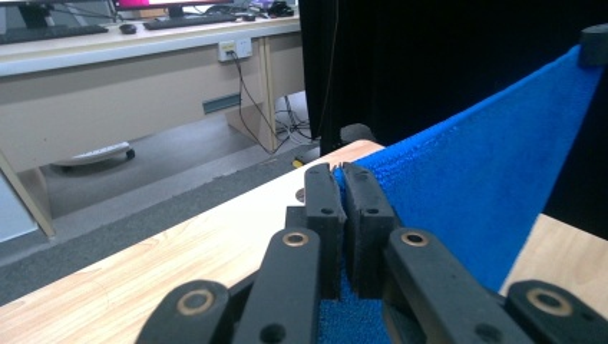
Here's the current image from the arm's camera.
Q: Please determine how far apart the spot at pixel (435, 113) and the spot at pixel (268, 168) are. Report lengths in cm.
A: 90
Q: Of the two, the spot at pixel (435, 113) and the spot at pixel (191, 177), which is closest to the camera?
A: spot at pixel (435, 113)
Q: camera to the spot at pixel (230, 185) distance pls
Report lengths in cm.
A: 161
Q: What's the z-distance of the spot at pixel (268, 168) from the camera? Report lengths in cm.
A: 175
